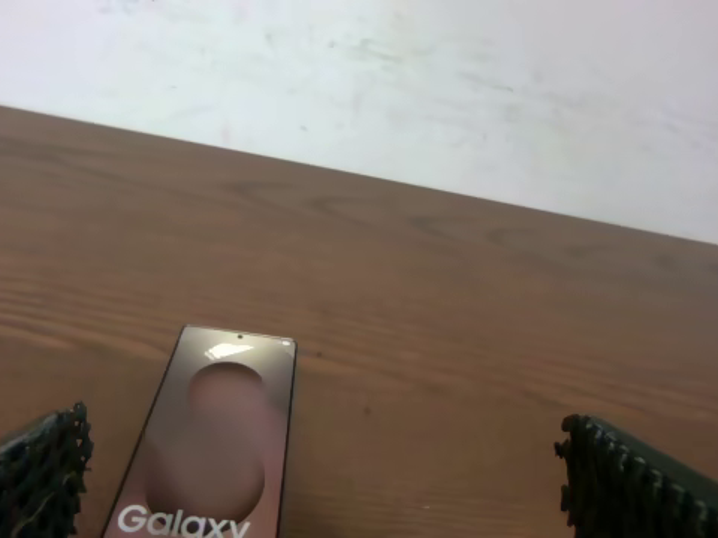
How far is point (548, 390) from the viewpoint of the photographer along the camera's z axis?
14.41 inches

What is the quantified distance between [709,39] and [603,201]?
0.697 feet

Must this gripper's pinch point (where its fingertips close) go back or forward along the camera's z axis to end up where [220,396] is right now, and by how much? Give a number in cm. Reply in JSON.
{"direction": "forward", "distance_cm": 18.4}

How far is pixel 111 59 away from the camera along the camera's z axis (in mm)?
516

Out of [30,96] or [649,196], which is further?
[649,196]

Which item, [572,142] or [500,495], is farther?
[572,142]

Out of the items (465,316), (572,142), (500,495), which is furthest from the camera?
(572,142)

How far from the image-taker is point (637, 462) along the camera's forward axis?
0.076m

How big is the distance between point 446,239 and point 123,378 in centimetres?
35.5

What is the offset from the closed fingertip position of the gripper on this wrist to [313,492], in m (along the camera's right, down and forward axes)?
(-0.019, 0.083, 0.157)

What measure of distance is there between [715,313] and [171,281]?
567mm

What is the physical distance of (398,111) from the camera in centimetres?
58.0

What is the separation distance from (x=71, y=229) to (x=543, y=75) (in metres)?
0.525

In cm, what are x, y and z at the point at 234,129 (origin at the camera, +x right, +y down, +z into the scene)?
(-14.9, -16.6, 57.1)

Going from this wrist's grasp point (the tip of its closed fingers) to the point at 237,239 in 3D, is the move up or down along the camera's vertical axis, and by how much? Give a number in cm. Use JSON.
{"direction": "up", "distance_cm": 6.0}

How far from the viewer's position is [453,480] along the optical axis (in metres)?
0.281

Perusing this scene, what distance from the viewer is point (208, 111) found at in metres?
0.557

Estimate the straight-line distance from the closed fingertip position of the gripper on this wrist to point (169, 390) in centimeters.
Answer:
21.1

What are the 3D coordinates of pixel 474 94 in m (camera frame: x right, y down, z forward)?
(0.136, -0.205, 0.578)

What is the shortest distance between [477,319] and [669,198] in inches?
17.62

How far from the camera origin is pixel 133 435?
0.822ft

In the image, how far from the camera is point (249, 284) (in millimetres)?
379

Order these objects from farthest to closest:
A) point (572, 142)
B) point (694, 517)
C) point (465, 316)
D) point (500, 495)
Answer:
point (572, 142) > point (465, 316) > point (500, 495) > point (694, 517)

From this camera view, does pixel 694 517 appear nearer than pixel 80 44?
Yes

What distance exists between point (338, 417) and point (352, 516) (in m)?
0.061

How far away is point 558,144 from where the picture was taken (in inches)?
24.64

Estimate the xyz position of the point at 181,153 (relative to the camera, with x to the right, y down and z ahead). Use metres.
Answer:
(-0.201, -0.131, 0.540)
